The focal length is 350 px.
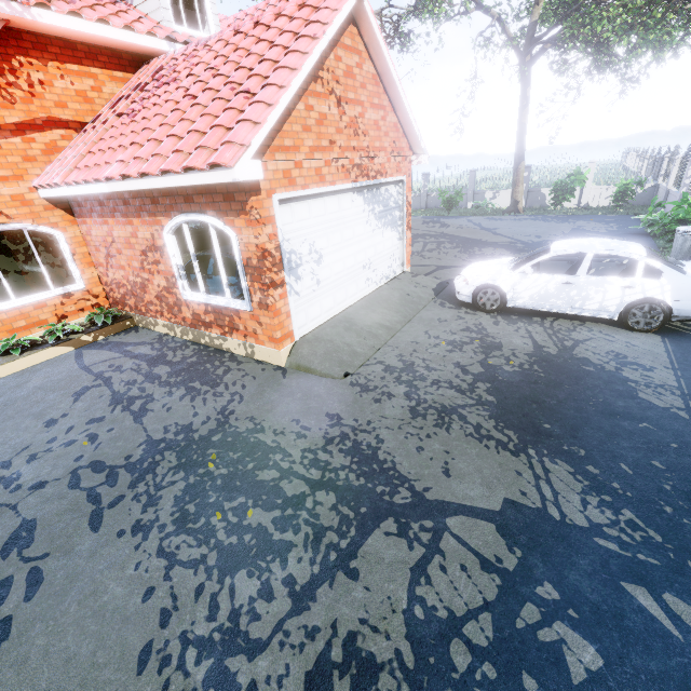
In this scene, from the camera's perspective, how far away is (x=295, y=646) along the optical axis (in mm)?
2594

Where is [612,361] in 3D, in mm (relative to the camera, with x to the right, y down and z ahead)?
(4417, 259, 5711)

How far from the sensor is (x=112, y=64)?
27.2ft

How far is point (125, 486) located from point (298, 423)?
218 cm

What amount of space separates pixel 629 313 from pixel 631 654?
233 inches

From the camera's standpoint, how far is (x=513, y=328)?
7.06 m

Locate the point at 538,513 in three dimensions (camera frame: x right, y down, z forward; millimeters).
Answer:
(1896, 1651, 3398)

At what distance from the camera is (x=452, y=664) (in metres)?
2.43

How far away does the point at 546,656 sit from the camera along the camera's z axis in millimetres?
2426

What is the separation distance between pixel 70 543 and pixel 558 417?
19.1 feet

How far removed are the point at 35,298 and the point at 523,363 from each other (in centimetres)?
1035

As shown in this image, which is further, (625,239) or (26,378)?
(625,239)

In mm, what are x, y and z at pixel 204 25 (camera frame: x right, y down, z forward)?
(-4272, -9707, 10477)

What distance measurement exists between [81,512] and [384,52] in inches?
353

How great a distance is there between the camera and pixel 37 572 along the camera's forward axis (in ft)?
10.7

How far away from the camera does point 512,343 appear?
650cm

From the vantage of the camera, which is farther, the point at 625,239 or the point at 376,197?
the point at 625,239

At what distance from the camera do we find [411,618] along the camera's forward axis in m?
2.70

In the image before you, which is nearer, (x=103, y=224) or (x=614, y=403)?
(x=614, y=403)

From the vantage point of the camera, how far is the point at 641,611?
262 centimetres

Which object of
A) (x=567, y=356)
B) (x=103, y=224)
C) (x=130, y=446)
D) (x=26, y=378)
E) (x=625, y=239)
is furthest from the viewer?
(x=625, y=239)

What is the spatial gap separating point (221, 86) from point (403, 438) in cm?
640

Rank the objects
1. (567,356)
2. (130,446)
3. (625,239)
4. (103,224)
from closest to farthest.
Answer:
(130,446) < (567,356) < (103,224) < (625,239)
